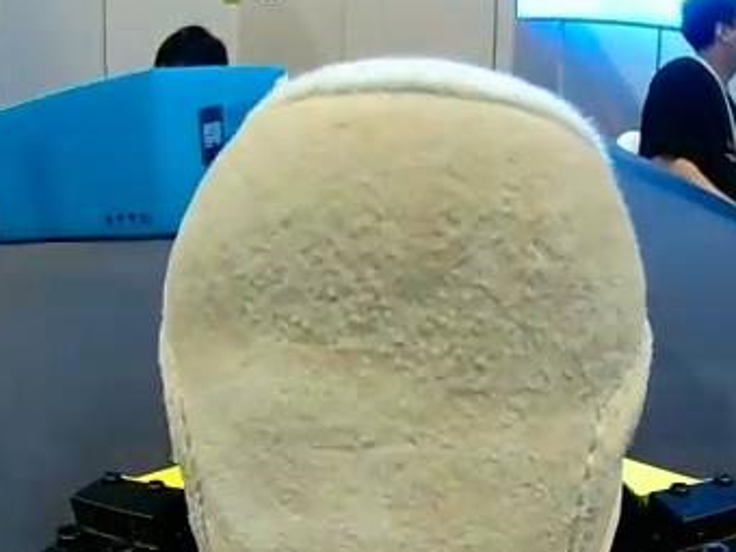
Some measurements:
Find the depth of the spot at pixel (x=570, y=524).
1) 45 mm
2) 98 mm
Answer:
1) 45 mm
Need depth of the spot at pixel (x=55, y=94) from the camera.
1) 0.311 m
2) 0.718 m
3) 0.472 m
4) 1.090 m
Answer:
1) 0.311 m
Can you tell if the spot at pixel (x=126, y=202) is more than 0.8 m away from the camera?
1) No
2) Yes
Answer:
1) No
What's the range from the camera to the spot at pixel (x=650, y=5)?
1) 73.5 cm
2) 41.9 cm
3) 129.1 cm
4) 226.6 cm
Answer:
3) 129.1 cm
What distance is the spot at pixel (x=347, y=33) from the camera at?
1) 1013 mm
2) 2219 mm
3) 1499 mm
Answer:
2) 2219 mm
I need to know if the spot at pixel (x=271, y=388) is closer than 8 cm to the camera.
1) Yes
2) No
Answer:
1) Yes
